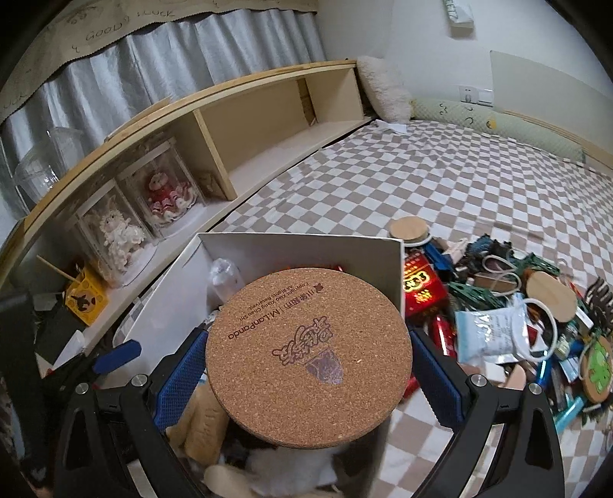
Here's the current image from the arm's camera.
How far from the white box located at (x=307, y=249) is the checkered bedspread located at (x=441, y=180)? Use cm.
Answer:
43.8 cm
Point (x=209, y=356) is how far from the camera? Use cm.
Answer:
9.3 cm
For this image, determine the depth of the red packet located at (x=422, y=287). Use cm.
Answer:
25.3 cm
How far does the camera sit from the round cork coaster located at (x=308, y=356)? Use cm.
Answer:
9.2 cm
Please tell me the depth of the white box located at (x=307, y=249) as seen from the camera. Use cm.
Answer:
26.2 cm
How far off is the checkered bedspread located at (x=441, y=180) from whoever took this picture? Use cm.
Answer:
48.8 cm
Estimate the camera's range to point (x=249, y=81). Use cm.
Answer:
43.8 cm
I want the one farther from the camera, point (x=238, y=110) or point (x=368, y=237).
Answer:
point (x=238, y=110)
